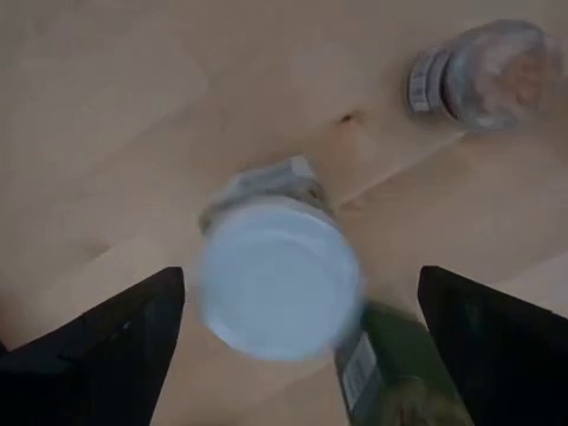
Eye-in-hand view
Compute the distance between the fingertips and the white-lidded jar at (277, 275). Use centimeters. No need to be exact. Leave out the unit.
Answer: 1
